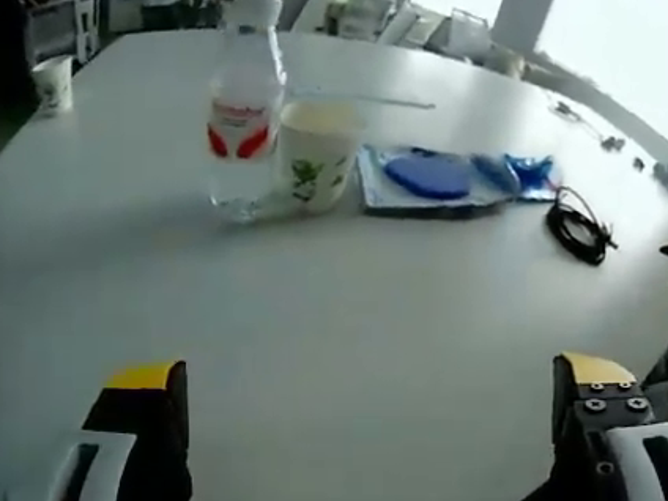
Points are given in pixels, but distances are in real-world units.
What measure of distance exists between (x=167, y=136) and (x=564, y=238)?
500 mm

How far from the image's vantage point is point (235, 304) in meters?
0.219

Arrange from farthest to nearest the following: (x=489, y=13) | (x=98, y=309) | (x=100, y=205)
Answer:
(x=489, y=13)
(x=100, y=205)
(x=98, y=309)

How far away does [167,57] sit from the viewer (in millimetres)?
573

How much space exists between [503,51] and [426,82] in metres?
1.754

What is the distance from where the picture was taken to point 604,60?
5.104ft

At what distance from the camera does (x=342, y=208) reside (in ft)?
1.026

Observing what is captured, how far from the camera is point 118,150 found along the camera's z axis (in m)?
0.316

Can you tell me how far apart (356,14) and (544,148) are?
2891 millimetres

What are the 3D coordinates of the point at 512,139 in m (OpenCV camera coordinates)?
(0.350, -0.214, 0.564)

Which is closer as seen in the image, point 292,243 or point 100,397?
point 100,397

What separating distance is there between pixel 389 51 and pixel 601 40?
2.094m

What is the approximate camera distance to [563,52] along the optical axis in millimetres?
1861

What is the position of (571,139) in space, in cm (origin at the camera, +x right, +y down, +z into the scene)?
(65.5, -29.7, 72.0)

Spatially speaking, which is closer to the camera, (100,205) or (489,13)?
(100,205)

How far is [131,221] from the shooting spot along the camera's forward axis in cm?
25.0

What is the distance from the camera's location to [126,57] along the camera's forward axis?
1.847 ft

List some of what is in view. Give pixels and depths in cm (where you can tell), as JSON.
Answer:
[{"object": "clear plastic water bottle", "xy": [246, 111]}, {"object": "coiled black cable", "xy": [577, 227]}, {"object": "squat paper cup", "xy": [317, 155], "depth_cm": 25.0}]
